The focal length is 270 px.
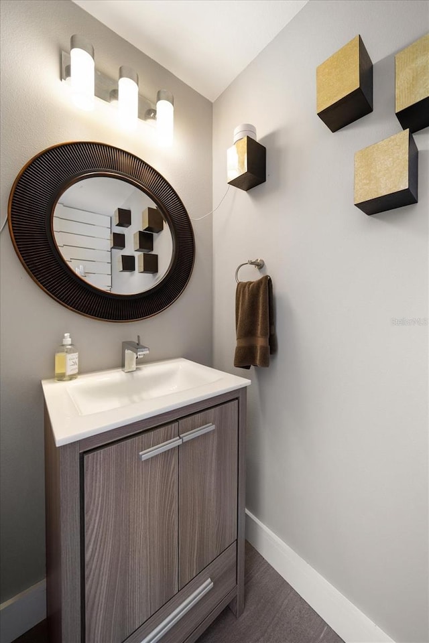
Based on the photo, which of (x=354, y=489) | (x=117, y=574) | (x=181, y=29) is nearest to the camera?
(x=117, y=574)

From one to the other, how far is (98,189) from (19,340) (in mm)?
712

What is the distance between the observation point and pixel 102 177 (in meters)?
1.18

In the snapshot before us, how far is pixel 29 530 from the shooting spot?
1046mm

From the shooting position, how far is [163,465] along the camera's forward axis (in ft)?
2.69

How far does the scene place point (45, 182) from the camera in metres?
1.04

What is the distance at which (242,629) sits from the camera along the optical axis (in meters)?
1.04

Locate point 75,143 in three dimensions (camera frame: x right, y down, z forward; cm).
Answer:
(-57, -74, 110)

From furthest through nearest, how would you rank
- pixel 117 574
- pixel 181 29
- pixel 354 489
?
pixel 181 29 > pixel 354 489 > pixel 117 574

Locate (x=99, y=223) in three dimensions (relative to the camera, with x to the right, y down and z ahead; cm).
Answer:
(-51, -44, 119)

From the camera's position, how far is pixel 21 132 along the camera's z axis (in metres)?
1.00

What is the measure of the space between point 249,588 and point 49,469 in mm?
1042

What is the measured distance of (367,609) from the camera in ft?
3.13

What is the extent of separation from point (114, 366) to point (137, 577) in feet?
2.50

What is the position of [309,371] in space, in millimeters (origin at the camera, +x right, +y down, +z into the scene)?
(403, 212, 1132)

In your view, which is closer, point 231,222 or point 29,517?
point 29,517

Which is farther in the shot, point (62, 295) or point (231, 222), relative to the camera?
point (231, 222)

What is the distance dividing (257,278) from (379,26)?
3.13ft

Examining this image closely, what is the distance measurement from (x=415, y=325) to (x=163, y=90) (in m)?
1.50

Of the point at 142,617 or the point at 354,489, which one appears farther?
the point at 354,489

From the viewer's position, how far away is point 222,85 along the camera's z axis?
59.1 inches

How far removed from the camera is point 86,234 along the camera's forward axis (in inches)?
45.3

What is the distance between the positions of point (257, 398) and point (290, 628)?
87cm
